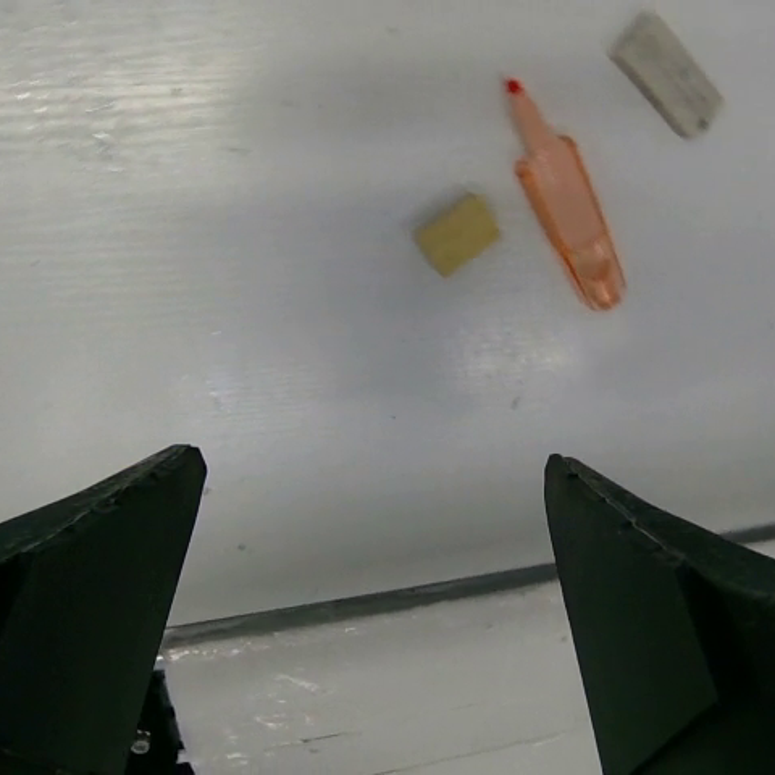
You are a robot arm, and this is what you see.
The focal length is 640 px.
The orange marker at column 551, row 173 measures 2.7 cm across.
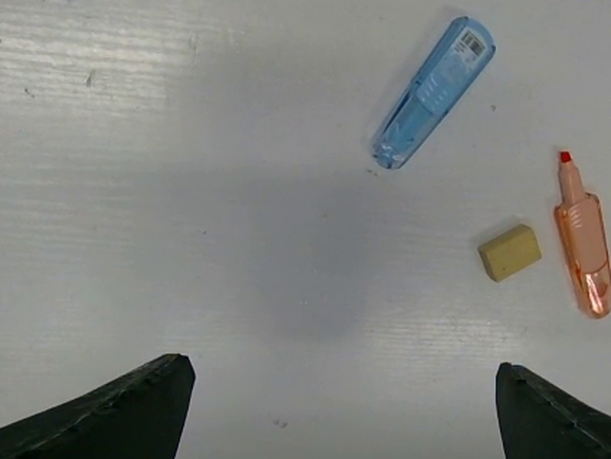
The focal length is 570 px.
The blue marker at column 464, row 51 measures 2.4 cm across.
